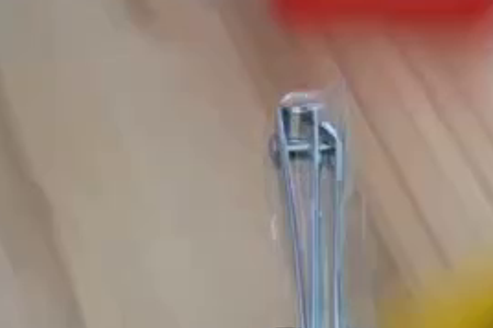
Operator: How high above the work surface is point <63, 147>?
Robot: approximately 0.0 inches
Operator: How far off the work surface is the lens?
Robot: approximately 9.7 inches
